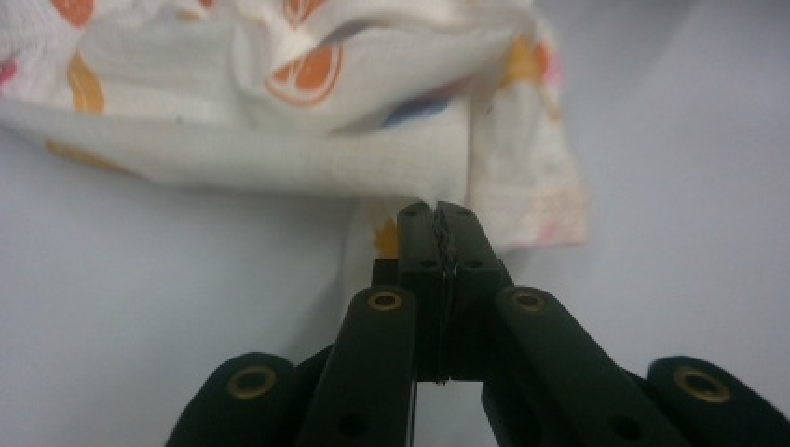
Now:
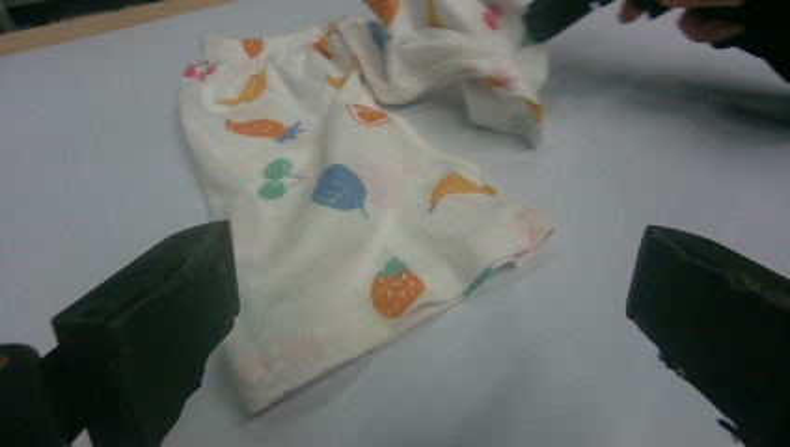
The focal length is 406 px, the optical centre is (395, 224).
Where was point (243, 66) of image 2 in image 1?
[64, 49]
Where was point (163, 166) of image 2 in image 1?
out of view
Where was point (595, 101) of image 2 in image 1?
[658, 36]
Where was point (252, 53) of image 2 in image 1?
[77, 17]
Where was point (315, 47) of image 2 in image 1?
out of view
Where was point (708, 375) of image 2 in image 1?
on the gripper
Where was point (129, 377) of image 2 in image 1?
on the gripper
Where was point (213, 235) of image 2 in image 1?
on the gripper
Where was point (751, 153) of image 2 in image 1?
out of view
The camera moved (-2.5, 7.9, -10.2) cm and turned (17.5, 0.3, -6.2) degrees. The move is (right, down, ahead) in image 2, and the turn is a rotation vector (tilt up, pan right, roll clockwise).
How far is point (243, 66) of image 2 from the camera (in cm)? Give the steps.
Match in image 1: (64, 49)
Lens distortion: small
Without the rotation = (64, 49) rotated by (-17.5, -0.3, 6.2) degrees = (103, 151)
Shift in x = 103 - 243 = -140 px
Pixels from centre = 103 - 395 = -292 px
Depth = (focal length * move right - pixels from centre * move ahead) / shift = (406 * (-2.5) - (-292) * (-10.2)) / (-140) = (-1015 - 2978.4) / (-140) = -3993.4 / (-140) = 28.5 cm
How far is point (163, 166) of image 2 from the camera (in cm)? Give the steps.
Match in image 1: out of view, so can't triangulate
Estimated depth: about 21.8 cm
